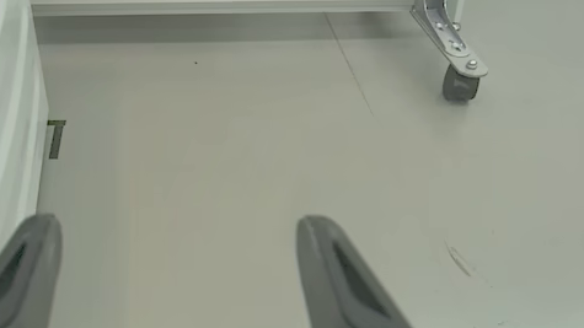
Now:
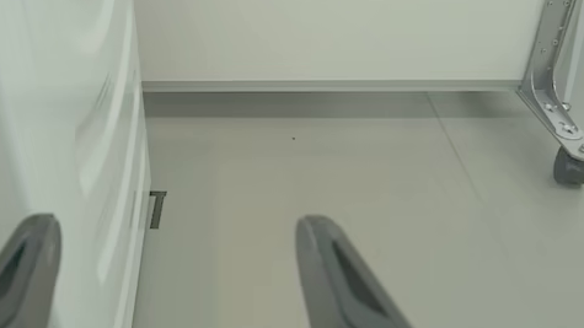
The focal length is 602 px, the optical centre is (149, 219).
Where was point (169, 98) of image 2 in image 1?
[65, 23]
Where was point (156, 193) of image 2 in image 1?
[55, 122]
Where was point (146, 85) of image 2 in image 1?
[38, 8]
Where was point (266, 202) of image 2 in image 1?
[167, 128]
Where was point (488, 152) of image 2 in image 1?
[383, 74]
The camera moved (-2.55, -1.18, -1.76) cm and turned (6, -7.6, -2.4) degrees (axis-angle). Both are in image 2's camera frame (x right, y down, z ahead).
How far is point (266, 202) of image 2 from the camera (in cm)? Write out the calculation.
Same point in image 1: (167, 128)
Lens distortion: small
Without the rotation = (167, 128) rotated by (-6, 7.6, 2.4) degrees = (250, 194)
Parallax in x = 250 − 266 = -16 px
Pixels from centre = 250 − 149 = 101 px
Depth = (focal length × move right − pixels from centre × move ahead) ÷ parallax = (602 × (-2.55) − 101 × (-1.76)) ÷ (-16) = (-1535.1 − (-177.76)) ÷ (-16) = -1357.34 ÷ (-16) = 84.8 cm
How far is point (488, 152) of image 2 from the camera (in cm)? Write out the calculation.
Same point in image 1: (383, 74)
Lens distortion: small
Without the rotation = (383, 74) rotated by (-6, 7.6, 2.4) degrees = (480, 144)
Parallax in x = 480 − 488 = -8 px, too small to triangulate
Depth ≈ 90.2 cm
